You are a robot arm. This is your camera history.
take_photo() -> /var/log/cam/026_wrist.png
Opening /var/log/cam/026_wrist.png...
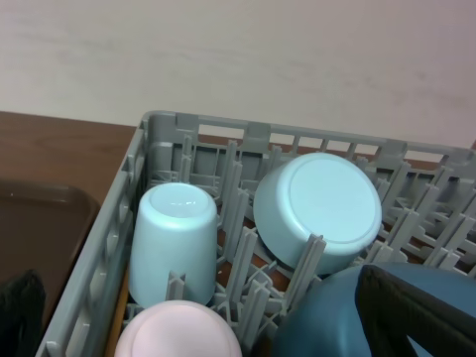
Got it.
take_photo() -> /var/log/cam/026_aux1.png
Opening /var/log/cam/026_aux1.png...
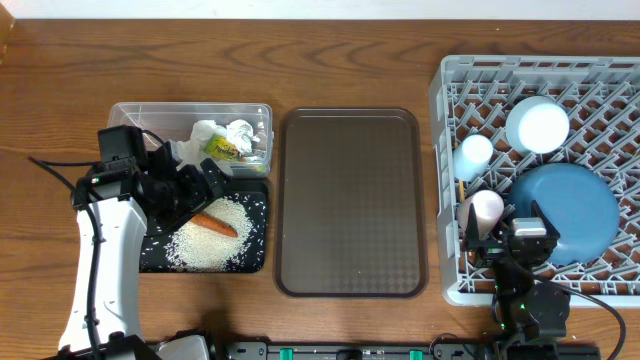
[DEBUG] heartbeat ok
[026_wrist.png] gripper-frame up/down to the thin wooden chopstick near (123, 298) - Down: 12.6 cm.
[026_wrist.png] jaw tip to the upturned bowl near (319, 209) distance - 21.5 cm.
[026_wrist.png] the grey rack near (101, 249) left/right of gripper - Left.
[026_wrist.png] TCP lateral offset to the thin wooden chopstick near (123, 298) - Left: 5.6 cm.
